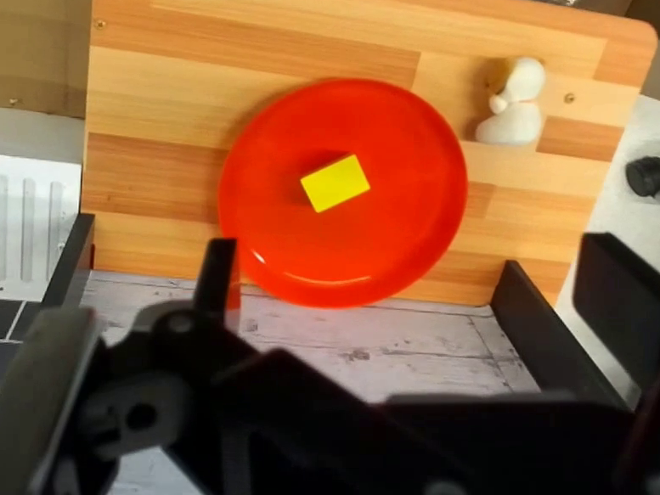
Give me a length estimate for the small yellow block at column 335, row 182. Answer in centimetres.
4.4
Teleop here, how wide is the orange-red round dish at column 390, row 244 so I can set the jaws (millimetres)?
184
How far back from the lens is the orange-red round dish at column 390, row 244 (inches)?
19.3
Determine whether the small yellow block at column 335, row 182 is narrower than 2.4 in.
yes
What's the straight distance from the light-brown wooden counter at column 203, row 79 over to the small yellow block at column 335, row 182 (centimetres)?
11.7
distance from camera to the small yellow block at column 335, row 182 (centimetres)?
44.4
